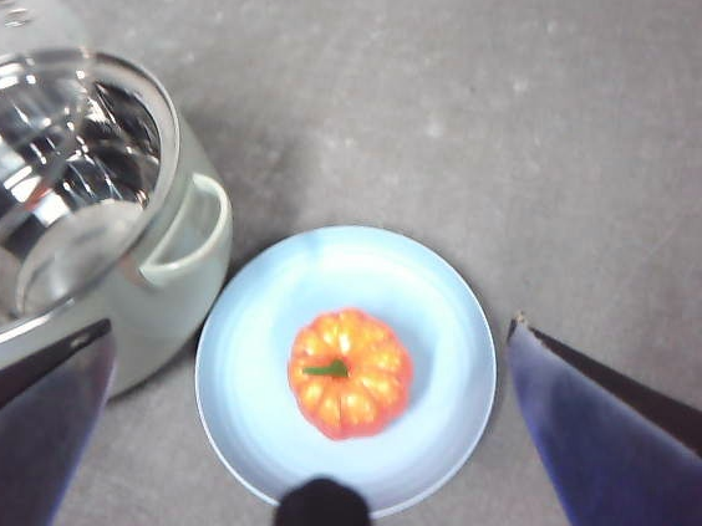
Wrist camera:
Prompt: In this image, how far are the gripper's fingertips from the steamer at (173, 251)?
Response: The fingertips are 22.0 centimeters from the steamer at (173, 251).

